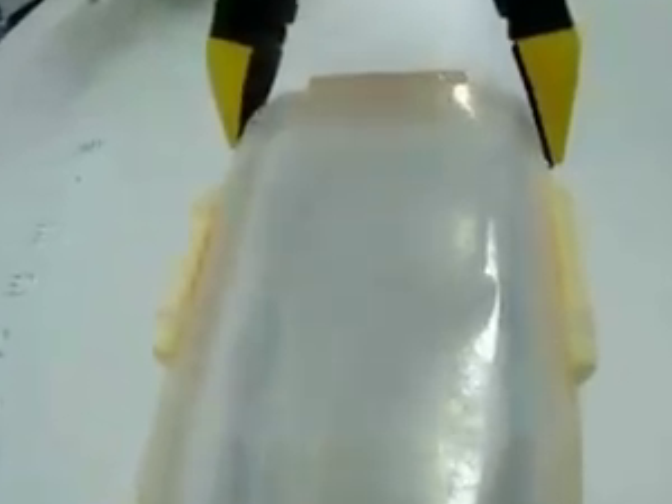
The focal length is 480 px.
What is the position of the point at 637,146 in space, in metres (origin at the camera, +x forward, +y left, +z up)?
(0.231, -0.174, 0.067)

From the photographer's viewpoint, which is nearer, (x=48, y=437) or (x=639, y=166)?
(x=48, y=437)

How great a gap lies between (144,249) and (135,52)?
29.2cm

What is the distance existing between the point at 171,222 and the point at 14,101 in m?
0.411

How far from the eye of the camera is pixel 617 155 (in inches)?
9.02

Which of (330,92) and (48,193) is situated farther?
(48,193)

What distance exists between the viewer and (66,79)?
17.67 inches

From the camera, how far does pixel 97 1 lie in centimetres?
61.5

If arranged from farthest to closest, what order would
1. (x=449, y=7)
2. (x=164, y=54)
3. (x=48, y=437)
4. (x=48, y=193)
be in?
(x=164, y=54) > (x=449, y=7) > (x=48, y=193) > (x=48, y=437)

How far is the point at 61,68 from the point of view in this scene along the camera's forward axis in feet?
1.572

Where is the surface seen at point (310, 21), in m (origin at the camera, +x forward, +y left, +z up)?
(0.379, 0.024, 0.203)

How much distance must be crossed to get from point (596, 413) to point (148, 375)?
196 mm

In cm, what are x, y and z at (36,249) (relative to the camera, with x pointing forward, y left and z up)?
(28.0, 20.7, 0.7)

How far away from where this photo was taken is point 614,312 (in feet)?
0.583

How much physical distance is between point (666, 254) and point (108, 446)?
28.0 cm

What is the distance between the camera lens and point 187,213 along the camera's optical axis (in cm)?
26.1

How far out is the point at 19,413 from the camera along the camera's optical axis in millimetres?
207

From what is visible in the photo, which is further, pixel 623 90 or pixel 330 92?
pixel 623 90

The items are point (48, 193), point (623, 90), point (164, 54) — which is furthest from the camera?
point (164, 54)

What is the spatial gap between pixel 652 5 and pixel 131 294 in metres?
0.505

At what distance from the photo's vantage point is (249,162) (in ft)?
0.542

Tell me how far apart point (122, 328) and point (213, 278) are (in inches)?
4.82

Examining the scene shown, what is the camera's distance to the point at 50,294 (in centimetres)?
25.1
